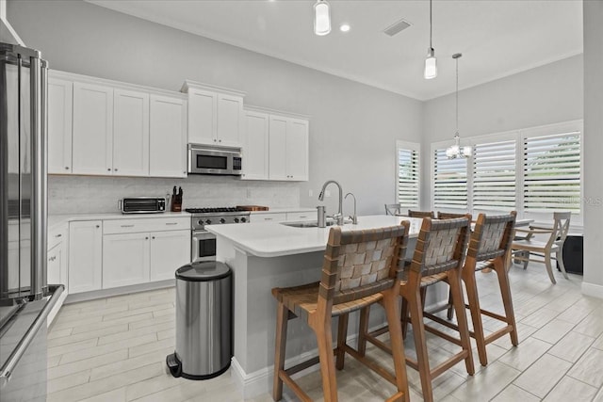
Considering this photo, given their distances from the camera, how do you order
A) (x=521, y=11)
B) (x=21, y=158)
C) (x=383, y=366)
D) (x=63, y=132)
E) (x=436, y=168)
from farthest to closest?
(x=436, y=168) → (x=521, y=11) → (x=63, y=132) → (x=383, y=366) → (x=21, y=158)

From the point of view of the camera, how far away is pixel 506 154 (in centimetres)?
569

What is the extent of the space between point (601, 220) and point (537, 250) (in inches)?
30.3

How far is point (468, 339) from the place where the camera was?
6.30 ft

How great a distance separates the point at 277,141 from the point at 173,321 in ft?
9.65

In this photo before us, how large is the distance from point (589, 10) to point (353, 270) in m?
4.46

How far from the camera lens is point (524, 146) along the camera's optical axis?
5449 millimetres

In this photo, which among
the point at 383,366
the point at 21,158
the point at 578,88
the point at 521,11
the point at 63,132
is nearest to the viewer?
the point at 21,158

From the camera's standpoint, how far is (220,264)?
213 cm

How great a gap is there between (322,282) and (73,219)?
2.97m

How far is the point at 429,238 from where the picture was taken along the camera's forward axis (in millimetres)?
1672

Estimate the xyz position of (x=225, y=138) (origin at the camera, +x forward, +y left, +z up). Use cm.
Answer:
(415, 105, 86)

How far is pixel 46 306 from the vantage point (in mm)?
1140

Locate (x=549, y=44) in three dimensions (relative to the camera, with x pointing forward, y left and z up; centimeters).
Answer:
(463, -384, 242)

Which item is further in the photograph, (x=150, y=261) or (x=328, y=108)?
(x=328, y=108)

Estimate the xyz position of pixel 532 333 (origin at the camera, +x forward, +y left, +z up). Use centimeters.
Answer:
(251, -194, -112)

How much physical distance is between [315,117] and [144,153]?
3036 mm

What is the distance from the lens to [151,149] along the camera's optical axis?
12.1 feet

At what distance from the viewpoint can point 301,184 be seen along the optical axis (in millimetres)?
5387

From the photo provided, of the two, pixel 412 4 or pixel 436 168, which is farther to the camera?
pixel 436 168

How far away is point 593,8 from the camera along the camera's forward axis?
11.2 feet

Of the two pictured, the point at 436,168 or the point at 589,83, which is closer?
the point at 589,83

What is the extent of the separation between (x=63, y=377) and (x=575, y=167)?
22.5 feet
